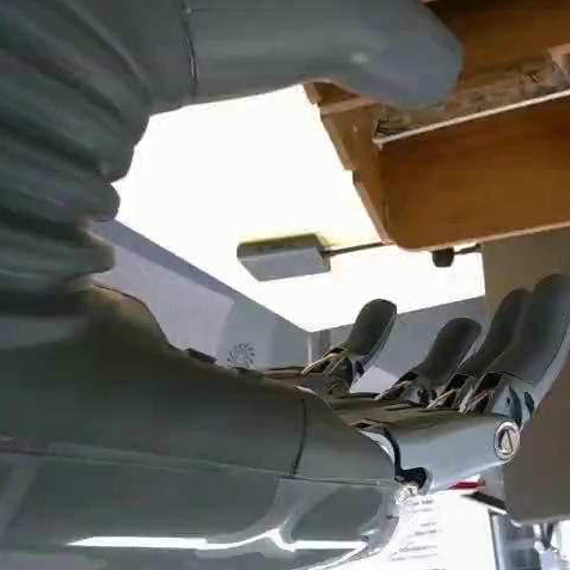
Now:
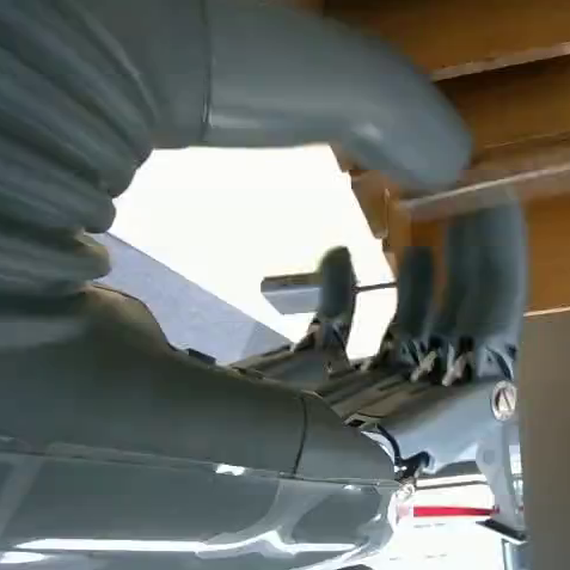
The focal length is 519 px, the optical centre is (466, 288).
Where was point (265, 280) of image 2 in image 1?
[241, 245]
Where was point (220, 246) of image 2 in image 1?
[194, 212]
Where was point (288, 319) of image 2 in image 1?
[265, 285]
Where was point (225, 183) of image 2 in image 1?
[196, 144]
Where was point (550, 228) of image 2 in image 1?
[508, 161]
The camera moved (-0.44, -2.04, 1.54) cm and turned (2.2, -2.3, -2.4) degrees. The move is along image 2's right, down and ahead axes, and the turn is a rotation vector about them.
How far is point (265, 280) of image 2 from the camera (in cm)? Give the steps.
Match in image 1: (241, 245)
Lens distortion: small
With the camera's turn undone = (241, 245) rotated by (-2.2, 2.3, 2.4) degrees = (267, 257)
Parallax in y = 257 - 280 = -23 px
Pixels from centre = 257 - 288 = -31 px
Depth = (focal length * move down - pixels from centre * move ahead) / parallax = (519 * (-2.04) - (-31) * 1.54) / (-23) = (-1058.76 - (-47.74)) / (-23) = -1011.02 / (-23) = 44.0 cm
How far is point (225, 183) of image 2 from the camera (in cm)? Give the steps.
Match in image 1: (196, 144)
Lens distortion: small
With the camera's turn undone = (196, 144) rotated by (-2.2, 2.3, 2.4) degrees = (230, 157)
Parallax in y = 157 - 183 = -26 px
Pixels from centre = 157 - 288 = -131 px
Depth = (focal length * move down - pixels from centre * move ahead) / parallax = (519 * (-2.04) - (-131) * 1.54) / (-26) = (-1058.76 - (-201.74)) / (-26) = -857.02 / (-26) = 33.0 cm
